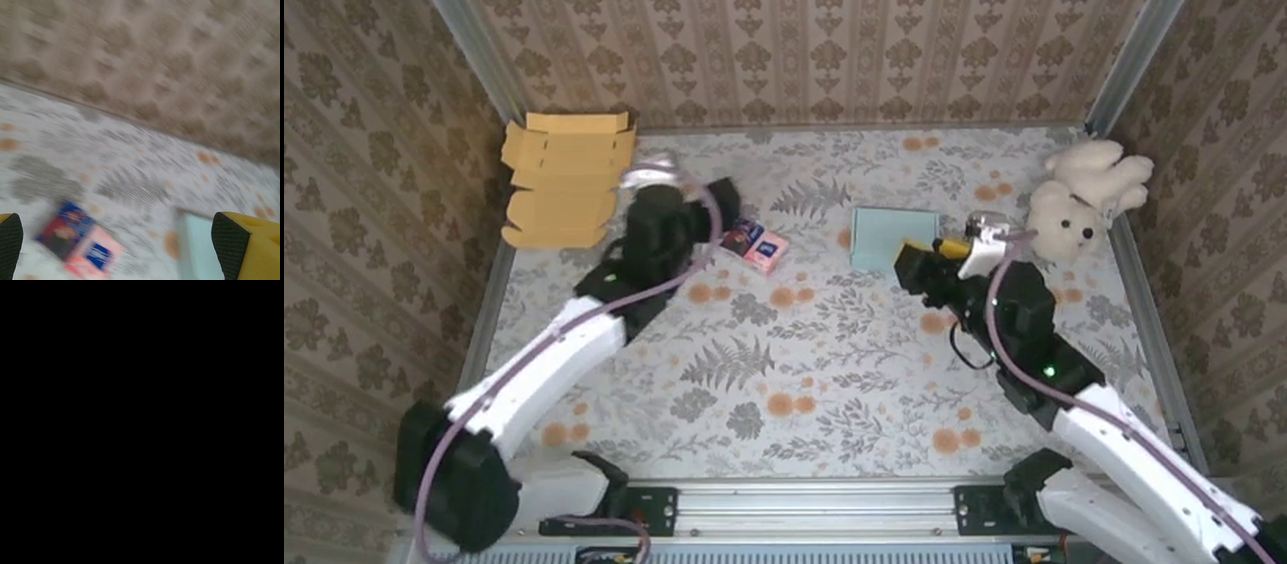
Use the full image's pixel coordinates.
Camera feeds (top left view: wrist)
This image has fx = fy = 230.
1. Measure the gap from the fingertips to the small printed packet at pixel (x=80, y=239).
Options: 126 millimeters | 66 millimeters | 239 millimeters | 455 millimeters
239 millimeters
